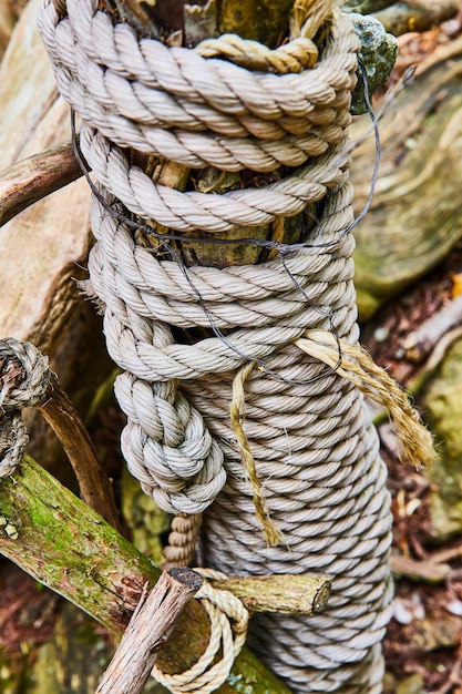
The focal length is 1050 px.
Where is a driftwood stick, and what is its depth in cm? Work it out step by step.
Position in the image: (80, 453)
Endpoints: (50, 386), (119, 530)
Apparent span = √((119 − 50)² + (530 − 386)²) = 160 px
Real span ≈ 12.2 cm
Distance = focal length × real span / apparent span = 1050 × 12.2 / 160 = 80.1 cm
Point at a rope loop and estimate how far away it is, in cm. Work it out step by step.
Position in the image: (217, 642)
Endpoints: (194, 691), (225, 575)
Apparent span = √((225 − 194)² + (691 − 575)²) = 120 px
Real span ≈ 8.6 cm
Distance = focal length × real span / apparent span = 1050 × 8.6 / 120 = 75.2 cm
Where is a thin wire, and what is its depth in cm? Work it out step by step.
Position in the image: (257, 241)
Endpoints: (111, 214), (377, 167)
Apparent span = √((377 − 111)² + (214 − 167)²) = 270 px
Real span ≈ 17.0 cm
Distance = focal length × real span / apparent span = 1050 × 17.0 / 270 = 66.1 cm
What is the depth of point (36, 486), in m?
0.707
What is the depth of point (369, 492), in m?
0.810
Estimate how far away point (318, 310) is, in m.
0.704
